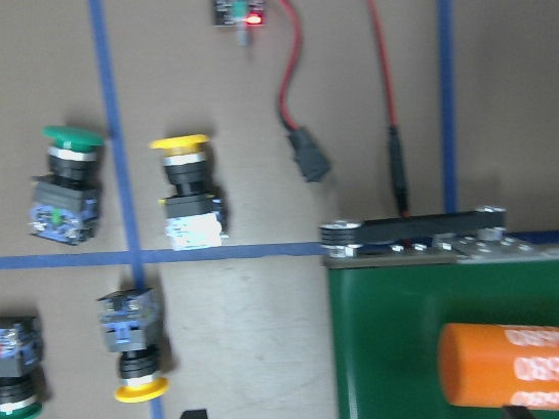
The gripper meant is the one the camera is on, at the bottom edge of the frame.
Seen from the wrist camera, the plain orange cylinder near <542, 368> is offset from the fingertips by 10.5 cm to the right.
